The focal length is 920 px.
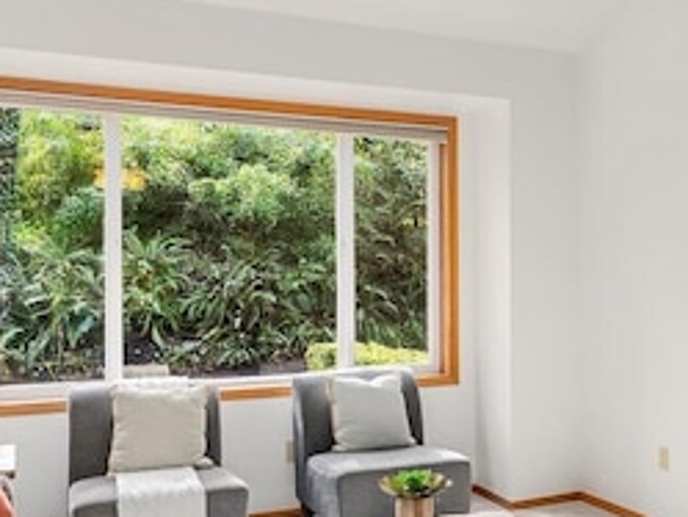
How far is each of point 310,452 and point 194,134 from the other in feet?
5.61

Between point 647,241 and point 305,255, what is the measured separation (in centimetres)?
183

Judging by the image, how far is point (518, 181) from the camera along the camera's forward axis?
482 cm

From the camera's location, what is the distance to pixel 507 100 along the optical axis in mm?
4777

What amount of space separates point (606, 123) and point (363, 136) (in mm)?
1322

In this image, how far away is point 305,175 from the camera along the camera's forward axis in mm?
5048

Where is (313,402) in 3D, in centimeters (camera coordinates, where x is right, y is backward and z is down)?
(-13, -451, 69)

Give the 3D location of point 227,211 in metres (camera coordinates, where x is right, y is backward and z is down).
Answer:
(-0.57, -4.92, -0.24)

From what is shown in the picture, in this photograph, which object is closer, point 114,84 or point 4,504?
point 4,504

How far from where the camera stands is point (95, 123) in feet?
15.5

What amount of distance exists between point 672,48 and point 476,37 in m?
1.03

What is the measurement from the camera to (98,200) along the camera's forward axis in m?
4.72

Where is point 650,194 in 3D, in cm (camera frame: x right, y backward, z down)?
(150, -432, -31)

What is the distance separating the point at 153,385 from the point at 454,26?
2241 millimetres

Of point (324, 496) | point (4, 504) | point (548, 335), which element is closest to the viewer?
point (4, 504)

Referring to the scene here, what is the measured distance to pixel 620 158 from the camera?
4567 millimetres

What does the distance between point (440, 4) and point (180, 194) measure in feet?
5.30

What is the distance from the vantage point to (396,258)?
524cm

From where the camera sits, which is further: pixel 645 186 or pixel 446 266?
pixel 446 266

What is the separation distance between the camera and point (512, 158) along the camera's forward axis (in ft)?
15.7

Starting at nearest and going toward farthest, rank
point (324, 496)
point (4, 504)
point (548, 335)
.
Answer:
point (4, 504), point (324, 496), point (548, 335)

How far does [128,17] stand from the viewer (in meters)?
4.14

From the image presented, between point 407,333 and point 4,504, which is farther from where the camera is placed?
point 407,333
